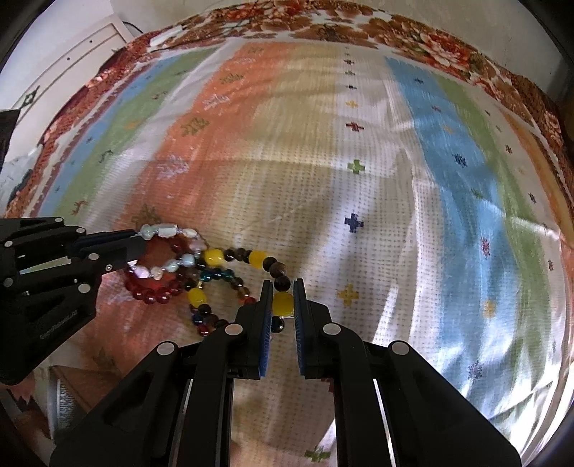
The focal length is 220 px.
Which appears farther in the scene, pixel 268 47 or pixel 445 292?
pixel 268 47

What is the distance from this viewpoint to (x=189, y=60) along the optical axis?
353 millimetres

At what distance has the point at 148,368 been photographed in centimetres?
5.0

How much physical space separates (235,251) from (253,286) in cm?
3.0

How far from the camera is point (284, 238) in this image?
0.539 ft

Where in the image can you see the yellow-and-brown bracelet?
(213, 257)

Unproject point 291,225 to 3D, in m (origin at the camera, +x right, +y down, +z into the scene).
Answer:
(0.004, -0.008, 0.168)

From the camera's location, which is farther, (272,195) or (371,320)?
(272,195)

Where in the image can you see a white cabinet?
[72, 54]

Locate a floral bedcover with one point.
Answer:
[448, 54]

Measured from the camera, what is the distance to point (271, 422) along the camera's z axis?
4.18 inches

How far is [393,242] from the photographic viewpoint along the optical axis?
0.507ft

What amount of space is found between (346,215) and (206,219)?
0.11 meters

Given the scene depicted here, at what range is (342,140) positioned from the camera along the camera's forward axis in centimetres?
20.2

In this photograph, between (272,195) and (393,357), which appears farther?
(272,195)

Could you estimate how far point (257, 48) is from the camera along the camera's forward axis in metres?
0.34

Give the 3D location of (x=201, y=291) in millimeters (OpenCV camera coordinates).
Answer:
(-62, 41, 149)

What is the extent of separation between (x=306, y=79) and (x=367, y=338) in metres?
0.33

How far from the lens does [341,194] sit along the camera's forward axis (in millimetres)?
175

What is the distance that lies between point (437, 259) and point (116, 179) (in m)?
0.35
